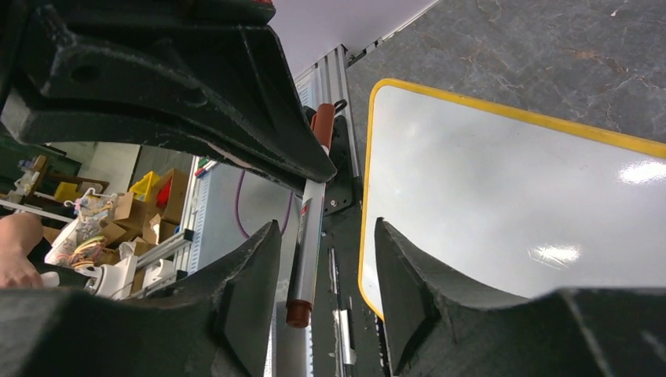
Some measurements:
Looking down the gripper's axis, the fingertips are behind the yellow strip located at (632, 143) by 0.042 m.
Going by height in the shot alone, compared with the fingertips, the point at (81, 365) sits lower.
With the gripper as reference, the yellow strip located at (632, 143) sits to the right.
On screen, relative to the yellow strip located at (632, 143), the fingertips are lower.
